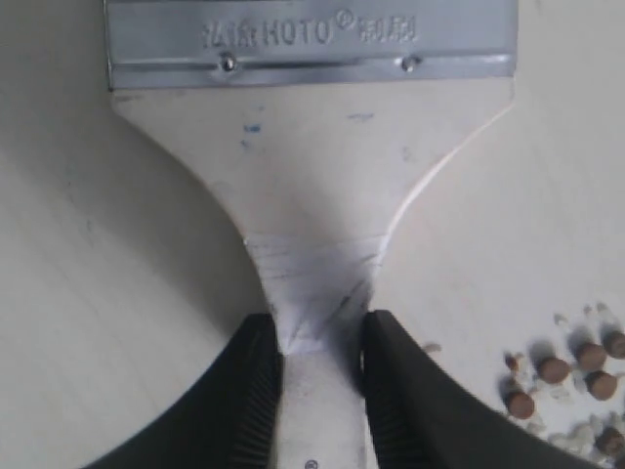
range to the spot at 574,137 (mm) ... 125
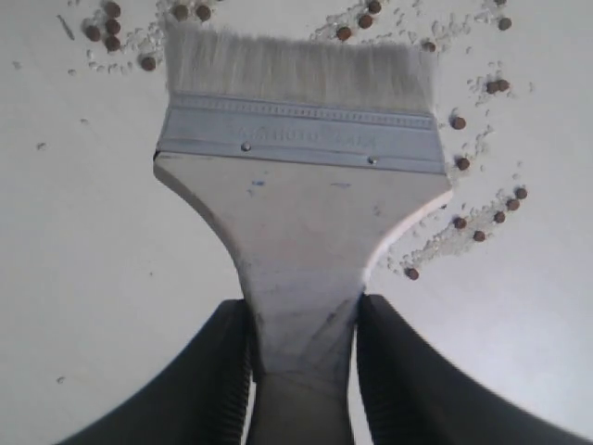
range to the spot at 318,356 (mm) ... 87
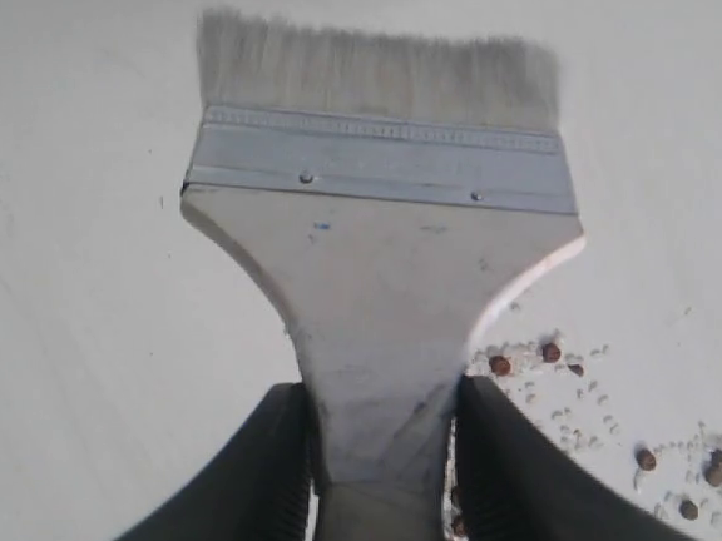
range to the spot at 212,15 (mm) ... 207
